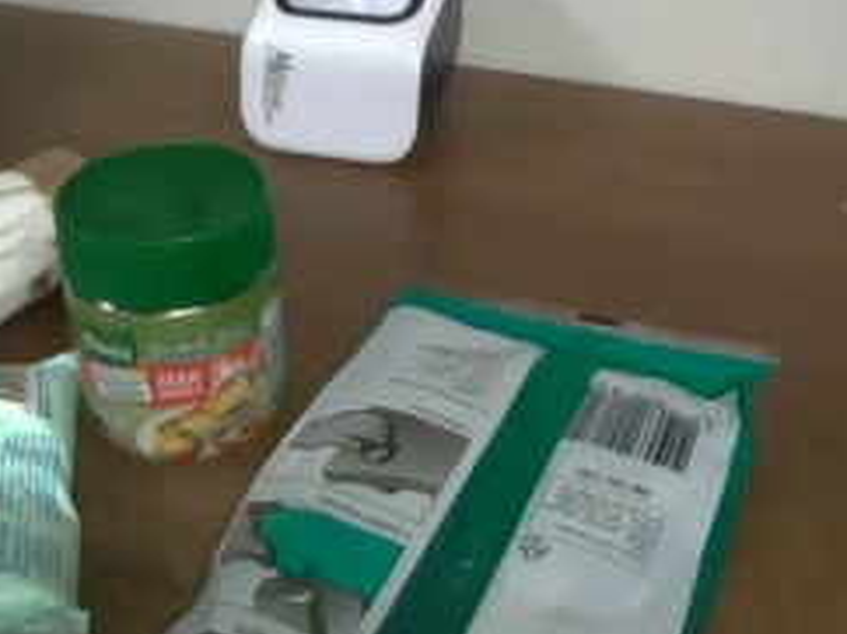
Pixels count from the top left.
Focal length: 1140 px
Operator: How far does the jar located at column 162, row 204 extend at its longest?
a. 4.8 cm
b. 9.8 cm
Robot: b
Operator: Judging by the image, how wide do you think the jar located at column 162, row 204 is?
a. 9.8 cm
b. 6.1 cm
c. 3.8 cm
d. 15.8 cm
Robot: b
